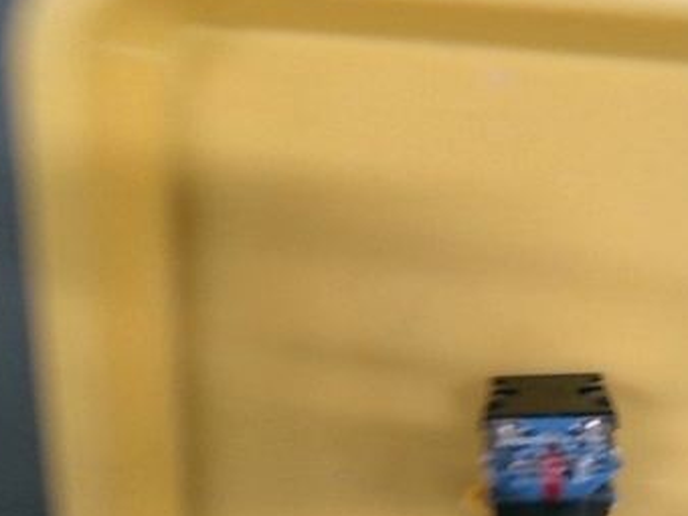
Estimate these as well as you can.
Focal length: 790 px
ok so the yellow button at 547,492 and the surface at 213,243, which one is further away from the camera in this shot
the surface at 213,243
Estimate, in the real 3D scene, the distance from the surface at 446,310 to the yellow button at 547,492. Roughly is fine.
Around 6 cm, point to point.
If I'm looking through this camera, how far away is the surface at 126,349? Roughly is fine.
23 cm or so.
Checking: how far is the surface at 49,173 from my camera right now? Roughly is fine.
About 20 cm.
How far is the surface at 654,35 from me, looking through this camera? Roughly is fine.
About 18 cm.
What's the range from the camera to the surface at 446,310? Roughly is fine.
That's 22 cm.
